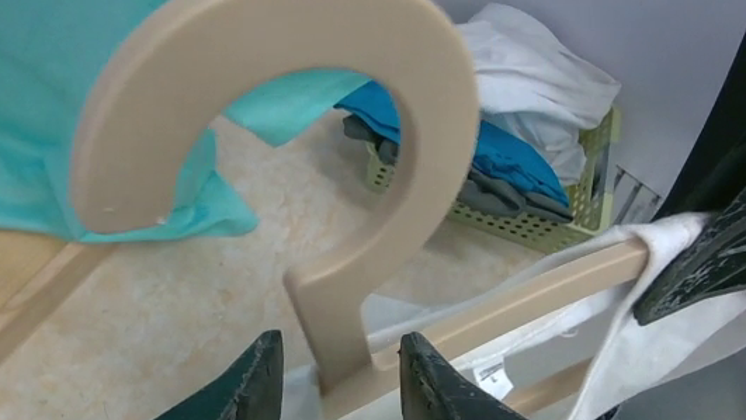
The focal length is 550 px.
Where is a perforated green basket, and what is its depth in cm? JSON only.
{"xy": [547, 236], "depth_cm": 66.5}
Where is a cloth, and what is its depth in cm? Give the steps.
Location: (544, 93)
Edge pixels: (499, 127), (562, 45)
Span in the image = sqrt((562 - 499)**2 + (127 - 45)**2) = 103 px
Physical span ~ 12.5 cm
Depth = focal length * physical span / span in the image = 550 * 12.5 / 103 = 66.7 cm
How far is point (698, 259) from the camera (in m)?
0.196
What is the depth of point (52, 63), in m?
0.475
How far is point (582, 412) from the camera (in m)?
0.240
